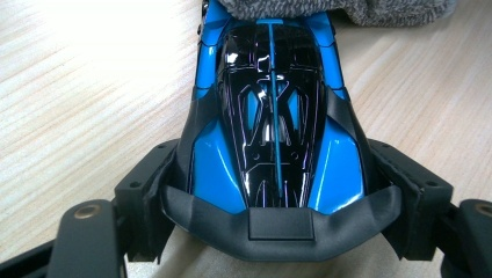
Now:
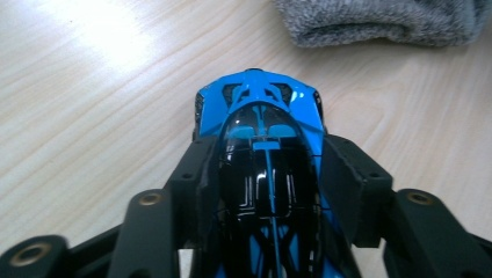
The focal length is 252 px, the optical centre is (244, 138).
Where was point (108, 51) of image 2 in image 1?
out of view
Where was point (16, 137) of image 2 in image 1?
[30, 50]
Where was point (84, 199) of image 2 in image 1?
[88, 102]
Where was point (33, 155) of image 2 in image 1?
[44, 65]
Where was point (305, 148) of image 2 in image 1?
[313, 39]
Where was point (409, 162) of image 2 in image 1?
[428, 85]
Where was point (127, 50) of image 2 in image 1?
out of view
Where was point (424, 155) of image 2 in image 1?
[446, 80]
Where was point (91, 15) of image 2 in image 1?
out of view
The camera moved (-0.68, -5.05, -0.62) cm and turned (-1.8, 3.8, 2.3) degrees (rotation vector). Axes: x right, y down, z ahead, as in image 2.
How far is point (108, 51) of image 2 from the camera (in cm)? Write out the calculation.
Same point in image 1: out of view, so can't triangulate
Estimated depth: about 17.9 cm
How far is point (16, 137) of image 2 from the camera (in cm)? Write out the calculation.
Same point in image 1: (30, 50)
Lens distortion: small
Without the rotation = (30, 50) rotated by (1.8, -3.8, -2.3) degrees = (-7, 45)
Shift in y = 45 - 137 = -92 px
Pixels from centre = 45 - 138 = -93 px
Depth = (focal length * move down - pixels from centre * move ahead) / shift = (252 * (-5.05) - (-93) * (-0.62)) / (-92) = (-1272.6 - 57.66) / (-92) = -1330.26 / (-92) = 14.5 cm
